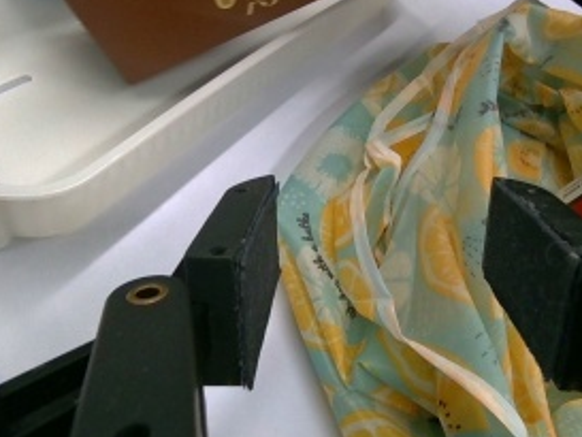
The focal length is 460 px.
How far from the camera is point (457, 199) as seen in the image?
7.05 inches

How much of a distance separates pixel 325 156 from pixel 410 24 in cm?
18.8

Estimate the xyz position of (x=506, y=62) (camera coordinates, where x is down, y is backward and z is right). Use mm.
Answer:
(-94, -266, 130)

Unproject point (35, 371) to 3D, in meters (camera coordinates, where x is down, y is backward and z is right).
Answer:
(0.022, -0.071, -0.037)

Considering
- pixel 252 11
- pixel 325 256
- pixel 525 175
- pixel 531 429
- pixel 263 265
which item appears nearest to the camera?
pixel 263 265

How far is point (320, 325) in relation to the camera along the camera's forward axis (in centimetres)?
17.7

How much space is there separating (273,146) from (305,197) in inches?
1.96

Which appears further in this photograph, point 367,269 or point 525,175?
point 525,175

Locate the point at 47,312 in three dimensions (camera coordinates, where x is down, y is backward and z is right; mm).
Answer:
(32, -168, -83)

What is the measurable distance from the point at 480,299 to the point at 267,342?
0.271 ft

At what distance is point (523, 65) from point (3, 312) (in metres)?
0.280

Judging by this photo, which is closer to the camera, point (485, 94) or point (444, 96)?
point (485, 94)

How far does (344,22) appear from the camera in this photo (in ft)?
0.916

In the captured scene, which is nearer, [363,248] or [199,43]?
[363,248]

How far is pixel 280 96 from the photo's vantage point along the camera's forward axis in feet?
0.841

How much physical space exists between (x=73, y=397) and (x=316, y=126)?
204 millimetres

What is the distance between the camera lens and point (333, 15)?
0.836 ft

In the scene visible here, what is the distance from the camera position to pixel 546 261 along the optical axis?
7.8 centimetres

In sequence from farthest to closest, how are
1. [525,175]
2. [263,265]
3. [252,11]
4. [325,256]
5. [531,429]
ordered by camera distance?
[525,175] > [252,11] > [325,256] > [531,429] > [263,265]

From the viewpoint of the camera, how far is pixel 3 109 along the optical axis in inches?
7.82

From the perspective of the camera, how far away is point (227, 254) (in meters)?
0.076

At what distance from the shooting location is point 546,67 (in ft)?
0.857

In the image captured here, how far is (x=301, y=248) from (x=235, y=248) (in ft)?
0.357
